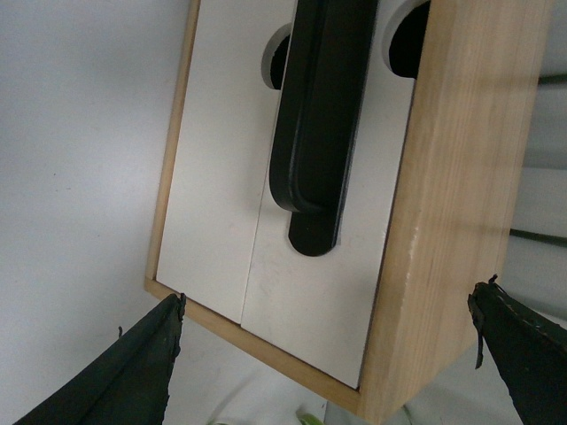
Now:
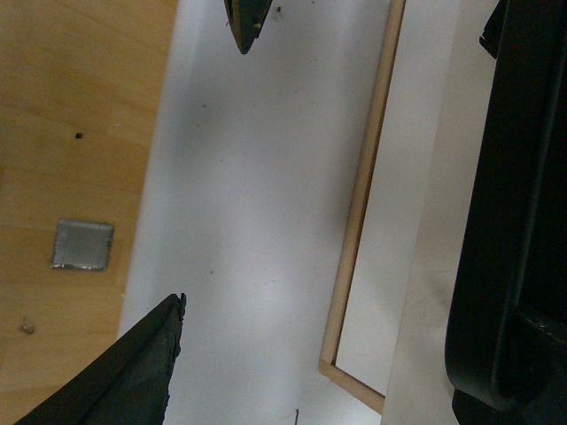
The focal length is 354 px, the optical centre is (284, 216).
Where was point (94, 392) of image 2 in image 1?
on the gripper
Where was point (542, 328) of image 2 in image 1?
on the gripper
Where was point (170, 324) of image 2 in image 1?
on the gripper
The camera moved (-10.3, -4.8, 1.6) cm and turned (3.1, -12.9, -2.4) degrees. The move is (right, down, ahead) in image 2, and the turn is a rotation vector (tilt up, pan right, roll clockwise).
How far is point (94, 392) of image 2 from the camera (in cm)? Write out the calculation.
In image 1: it moves with the camera, so can't triangulate
Estimated depth ≈ 6.5 cm
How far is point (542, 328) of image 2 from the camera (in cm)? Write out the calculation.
In image 1: it moves with the camera, so can't triangulate
Estimated depth ≈ 7.7 cm
